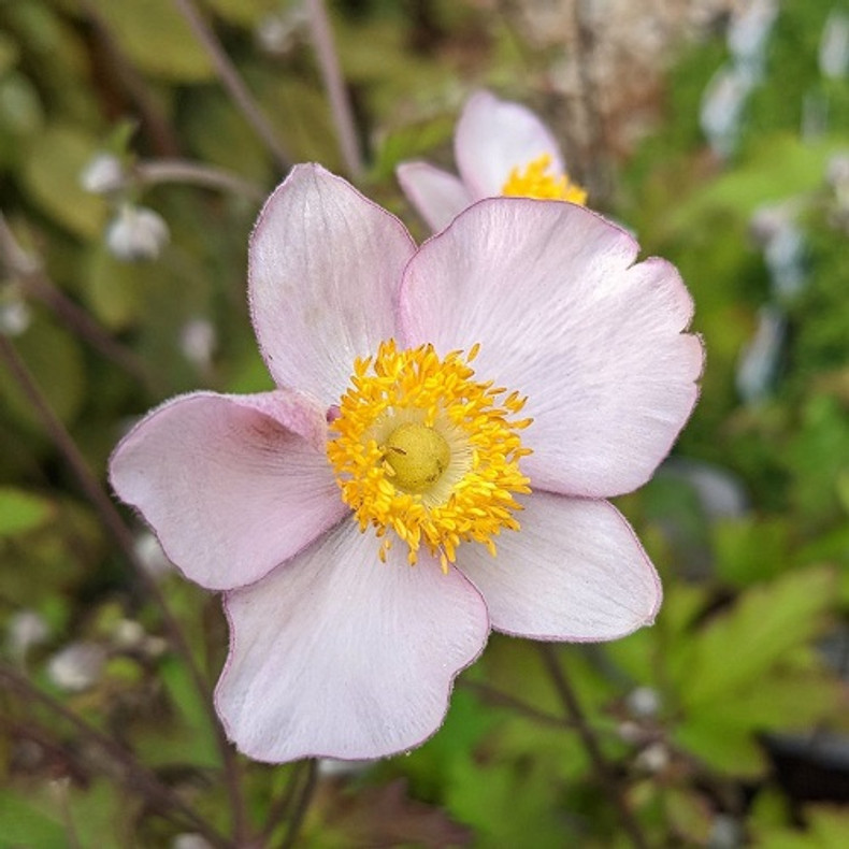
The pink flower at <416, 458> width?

Around 6.5 cm, I'd say.

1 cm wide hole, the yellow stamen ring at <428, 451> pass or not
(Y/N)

N

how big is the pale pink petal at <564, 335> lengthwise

It's about 3.3 cm long.

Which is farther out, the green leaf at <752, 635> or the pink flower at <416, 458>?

That's the green leaf.

